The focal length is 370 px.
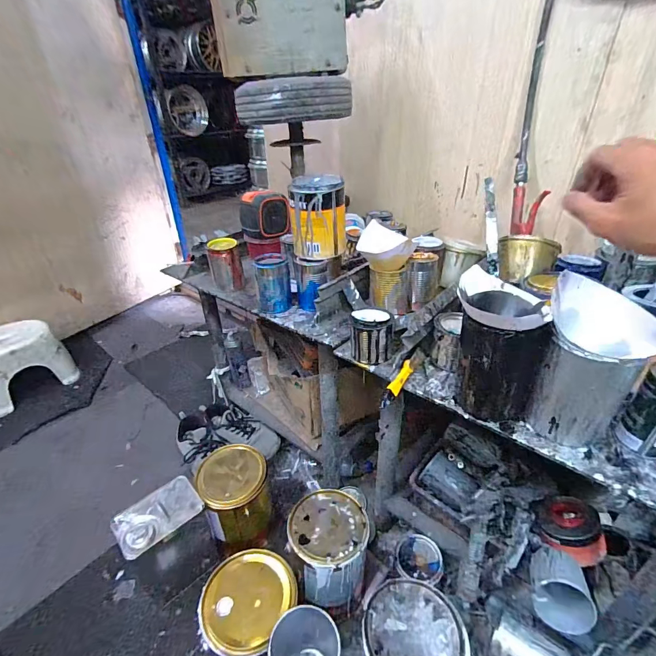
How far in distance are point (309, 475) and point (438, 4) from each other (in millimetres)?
1168

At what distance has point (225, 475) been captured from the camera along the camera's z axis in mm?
825

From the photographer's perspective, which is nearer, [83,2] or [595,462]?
[595,462]

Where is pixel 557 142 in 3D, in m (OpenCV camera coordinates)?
(0.453, -0.365, 0.722)

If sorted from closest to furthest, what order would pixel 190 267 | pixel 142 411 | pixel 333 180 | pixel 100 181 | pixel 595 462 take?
pixel 595 462
pixel 333 180
pixel 190 267
pixel 142 411
pixel 100 181

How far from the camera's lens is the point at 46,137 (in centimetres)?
141.7

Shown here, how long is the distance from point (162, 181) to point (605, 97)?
1748mm

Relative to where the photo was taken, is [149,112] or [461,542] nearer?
[461,542]

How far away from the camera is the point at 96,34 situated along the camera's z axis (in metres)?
1.43

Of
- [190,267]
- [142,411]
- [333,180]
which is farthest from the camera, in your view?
[142,411]

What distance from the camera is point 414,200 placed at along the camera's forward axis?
0.97 meters

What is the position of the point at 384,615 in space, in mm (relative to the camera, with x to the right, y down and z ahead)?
(94, 474, 604)

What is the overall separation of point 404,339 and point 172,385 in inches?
44.13

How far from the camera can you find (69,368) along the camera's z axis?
1.38 m

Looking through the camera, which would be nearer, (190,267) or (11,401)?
(190,267)

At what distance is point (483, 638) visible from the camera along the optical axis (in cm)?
72.9

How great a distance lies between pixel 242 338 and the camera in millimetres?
1129

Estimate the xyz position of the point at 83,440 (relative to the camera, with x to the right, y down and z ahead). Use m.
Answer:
(-0.797, 0.365, 1.194)

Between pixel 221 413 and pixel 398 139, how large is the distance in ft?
2.97

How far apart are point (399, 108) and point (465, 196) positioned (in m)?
0.27

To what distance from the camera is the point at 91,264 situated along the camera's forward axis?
161.9 centimetres

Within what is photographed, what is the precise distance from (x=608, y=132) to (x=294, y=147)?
1.993ft

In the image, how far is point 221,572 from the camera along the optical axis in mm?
646
